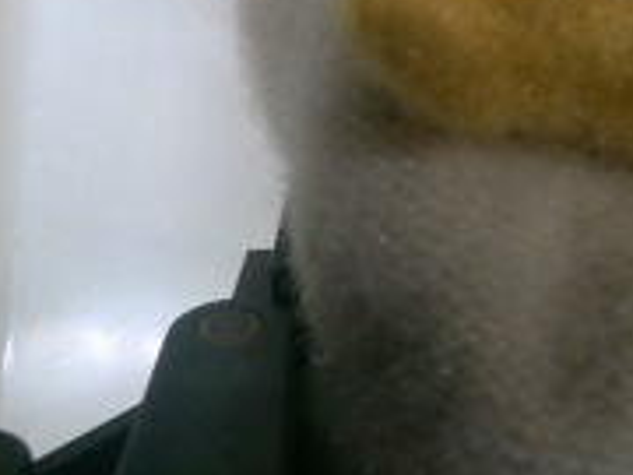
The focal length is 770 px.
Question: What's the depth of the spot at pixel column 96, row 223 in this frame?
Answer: about 17.7 cm

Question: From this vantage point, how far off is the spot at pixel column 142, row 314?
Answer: about 18.1 cm

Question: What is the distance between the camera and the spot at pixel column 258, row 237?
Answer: about 18.1 cm

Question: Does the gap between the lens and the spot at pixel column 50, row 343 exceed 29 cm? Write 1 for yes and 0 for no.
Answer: 0

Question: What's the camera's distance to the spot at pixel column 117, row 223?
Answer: about 17.7 cm

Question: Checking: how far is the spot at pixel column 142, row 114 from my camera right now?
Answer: about 17.4 cm

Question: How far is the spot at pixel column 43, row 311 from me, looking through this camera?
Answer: about 17.9 cm

